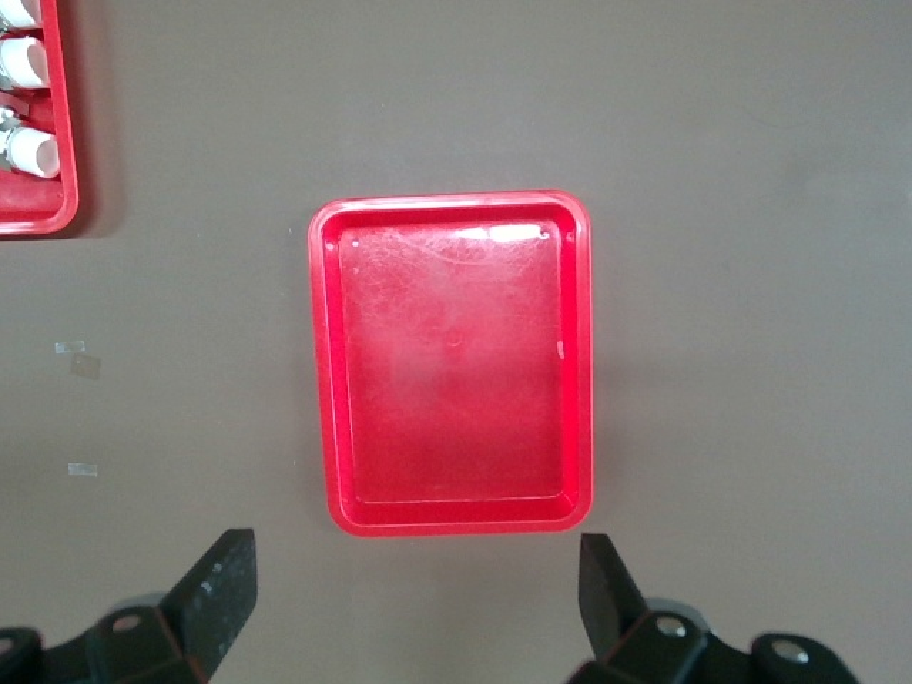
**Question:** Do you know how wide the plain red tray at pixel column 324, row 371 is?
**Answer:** 0.265m.

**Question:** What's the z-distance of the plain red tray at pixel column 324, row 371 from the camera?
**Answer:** 0.533m.

